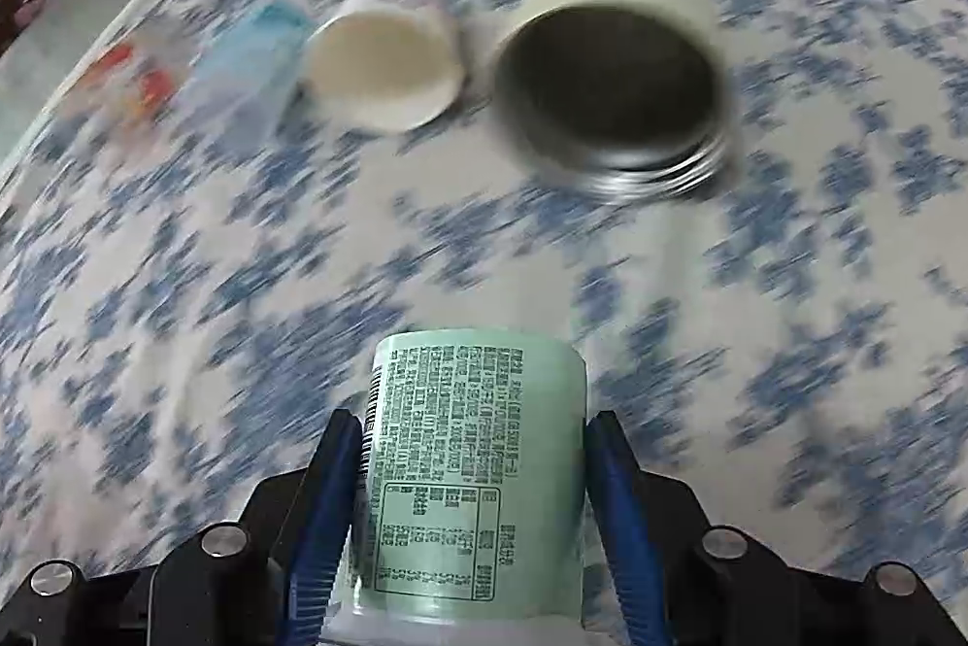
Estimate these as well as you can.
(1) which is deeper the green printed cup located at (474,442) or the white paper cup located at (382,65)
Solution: The white paper cup.
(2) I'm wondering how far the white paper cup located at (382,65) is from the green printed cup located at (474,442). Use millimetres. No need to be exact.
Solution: Approx. 211 mm.
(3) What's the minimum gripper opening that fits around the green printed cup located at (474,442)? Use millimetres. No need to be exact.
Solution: Approx. 42 mm.
